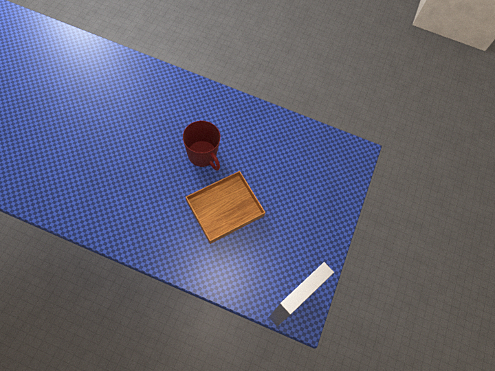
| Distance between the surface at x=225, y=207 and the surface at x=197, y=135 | 21.5 centimeters |
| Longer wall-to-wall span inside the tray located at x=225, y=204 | 15.7 centimeters |
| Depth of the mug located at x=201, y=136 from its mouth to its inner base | 9.1 centimeters |
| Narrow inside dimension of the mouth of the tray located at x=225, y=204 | 13.1 centimeters |
